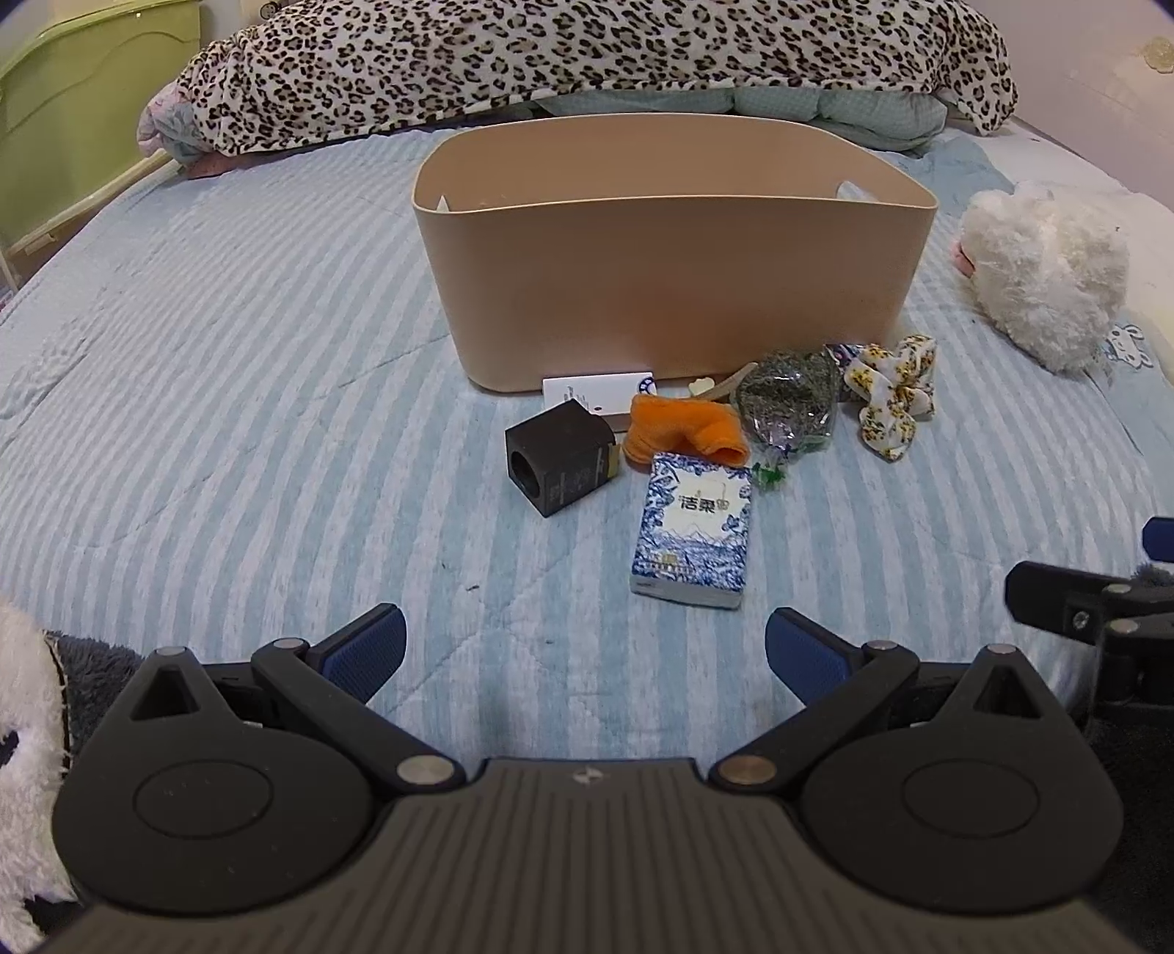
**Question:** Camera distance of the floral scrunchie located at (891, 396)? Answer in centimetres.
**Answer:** about 25.7 cm

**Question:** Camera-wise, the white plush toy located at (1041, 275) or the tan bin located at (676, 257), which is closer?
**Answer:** the tan bin

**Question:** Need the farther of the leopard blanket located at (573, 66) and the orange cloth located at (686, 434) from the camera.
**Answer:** the leopard blanket

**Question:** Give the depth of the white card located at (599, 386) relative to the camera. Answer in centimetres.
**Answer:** about 28.3 cm

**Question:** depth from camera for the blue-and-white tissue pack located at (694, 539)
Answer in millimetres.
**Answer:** about 219 mm

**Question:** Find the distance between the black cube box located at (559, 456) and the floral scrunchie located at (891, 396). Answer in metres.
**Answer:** about 0.177 m

